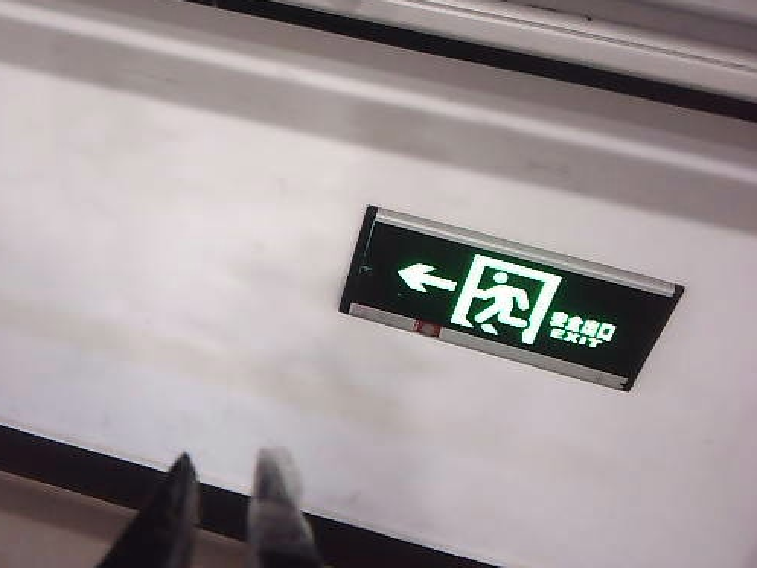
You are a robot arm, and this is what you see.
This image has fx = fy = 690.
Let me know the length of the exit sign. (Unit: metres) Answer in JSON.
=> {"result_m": 0.387}
